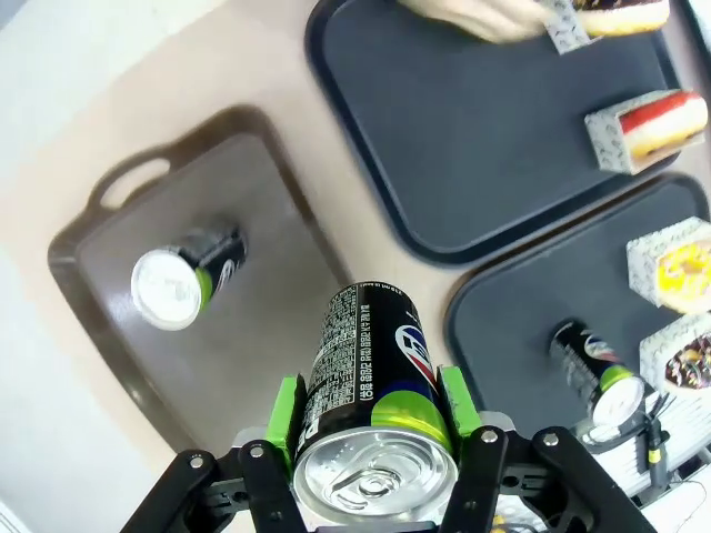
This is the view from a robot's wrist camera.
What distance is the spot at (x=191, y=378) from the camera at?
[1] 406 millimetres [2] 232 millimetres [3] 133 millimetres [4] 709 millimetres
1
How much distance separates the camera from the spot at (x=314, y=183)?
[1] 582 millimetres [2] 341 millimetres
2
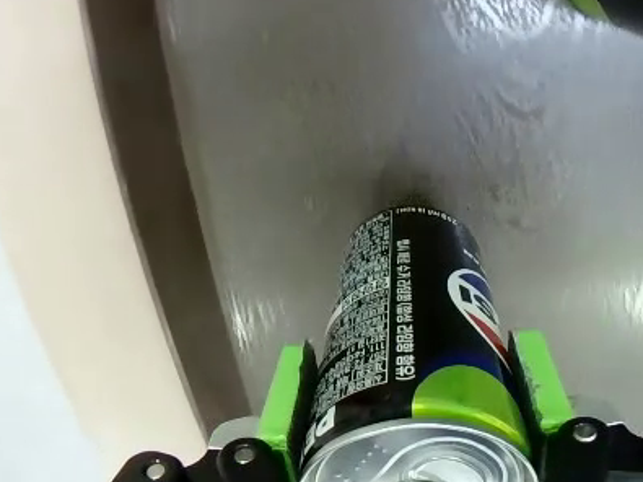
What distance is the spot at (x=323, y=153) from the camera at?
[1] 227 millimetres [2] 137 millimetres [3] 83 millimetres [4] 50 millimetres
1
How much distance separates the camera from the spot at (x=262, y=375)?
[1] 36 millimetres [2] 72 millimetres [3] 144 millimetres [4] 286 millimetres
4
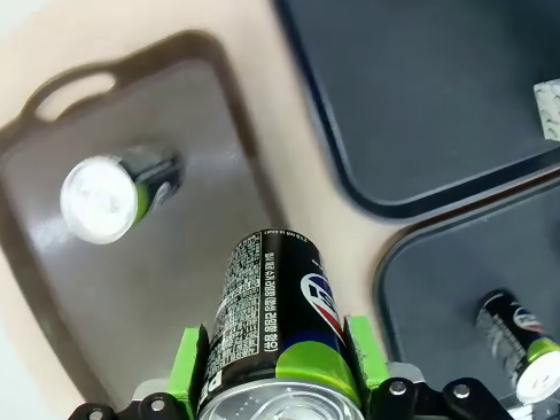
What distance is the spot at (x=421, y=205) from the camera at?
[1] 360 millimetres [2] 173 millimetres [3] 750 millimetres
1
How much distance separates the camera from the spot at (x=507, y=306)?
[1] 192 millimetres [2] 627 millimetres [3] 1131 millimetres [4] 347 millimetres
4
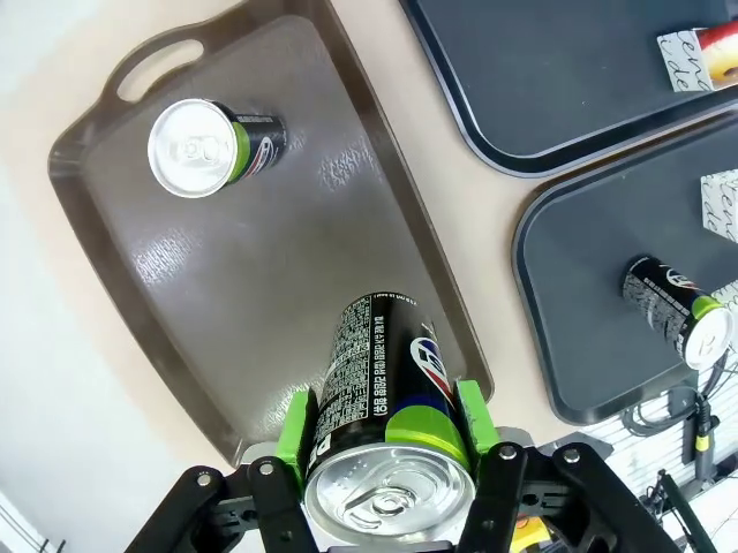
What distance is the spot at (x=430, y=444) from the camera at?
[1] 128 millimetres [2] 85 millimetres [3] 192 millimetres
1
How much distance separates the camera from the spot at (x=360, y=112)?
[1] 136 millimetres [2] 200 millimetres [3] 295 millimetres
3
